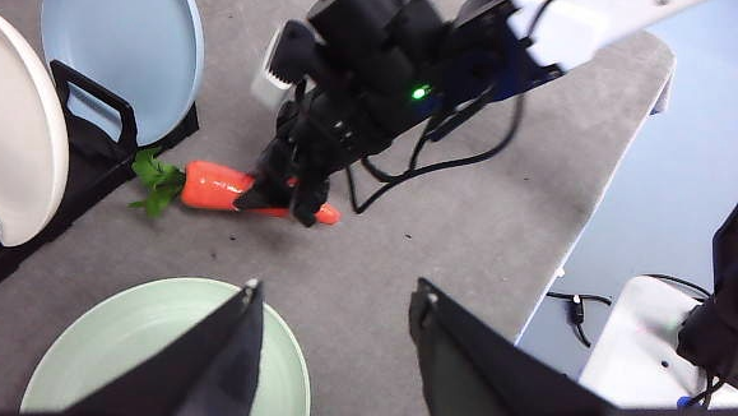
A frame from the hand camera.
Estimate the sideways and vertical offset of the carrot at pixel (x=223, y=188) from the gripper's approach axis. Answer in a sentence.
In the gripper's own frame, pointing the fingers straight at the carrot at pixel (x=223, y=188) calls for a shift of 4.2 in to the left and 4.8 in down.

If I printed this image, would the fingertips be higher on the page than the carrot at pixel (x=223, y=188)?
No.

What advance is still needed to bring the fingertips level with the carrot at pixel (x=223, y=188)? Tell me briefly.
Roughly 15.2 in ahead of the tips.

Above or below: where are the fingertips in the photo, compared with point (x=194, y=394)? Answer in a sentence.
The fingertips appear above point (x=194, y=394) in the photo.

